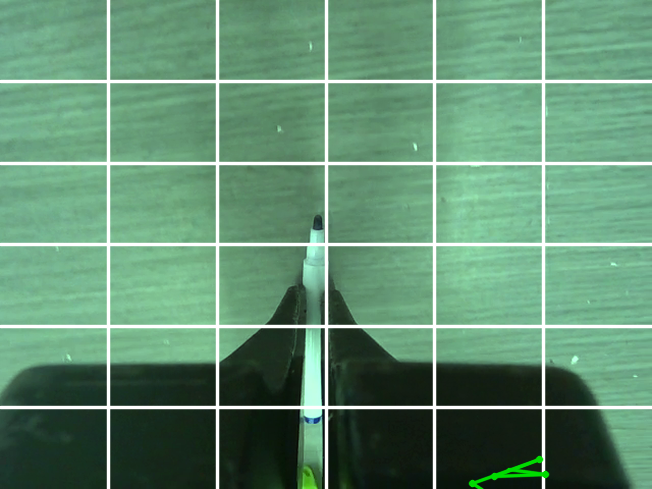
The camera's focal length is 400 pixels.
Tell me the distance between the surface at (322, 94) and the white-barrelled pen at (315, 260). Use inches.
2.2 inches
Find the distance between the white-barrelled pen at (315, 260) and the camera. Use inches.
5.7 inches
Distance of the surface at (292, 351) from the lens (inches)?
3.4 inches
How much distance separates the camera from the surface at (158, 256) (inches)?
5.9 inches
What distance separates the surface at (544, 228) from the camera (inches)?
5.6 inches
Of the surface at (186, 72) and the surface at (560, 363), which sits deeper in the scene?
the surface at (560, 363)
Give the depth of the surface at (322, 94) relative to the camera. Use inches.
5.1 inches
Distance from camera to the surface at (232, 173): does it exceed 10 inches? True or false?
false
